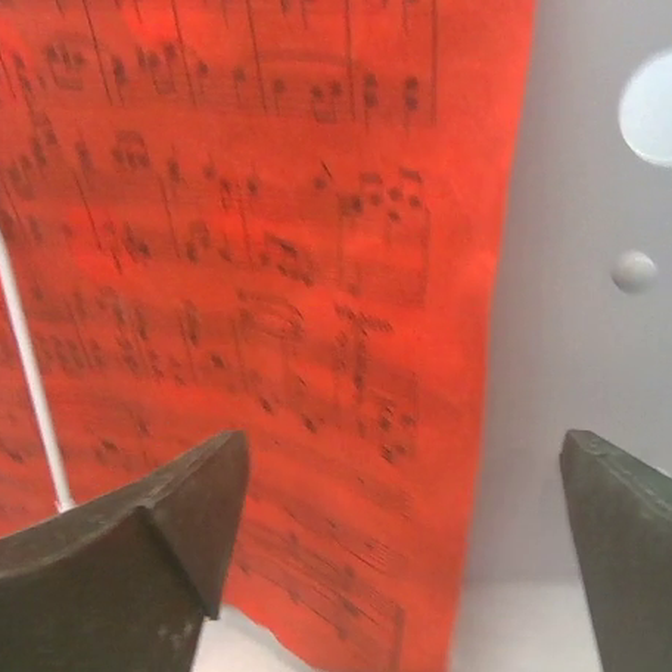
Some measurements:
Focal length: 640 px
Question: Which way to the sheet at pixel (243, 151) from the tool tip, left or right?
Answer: left

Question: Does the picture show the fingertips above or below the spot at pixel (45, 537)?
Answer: above

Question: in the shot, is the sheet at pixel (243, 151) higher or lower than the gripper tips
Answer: higher

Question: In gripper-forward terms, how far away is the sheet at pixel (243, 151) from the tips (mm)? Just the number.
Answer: 33

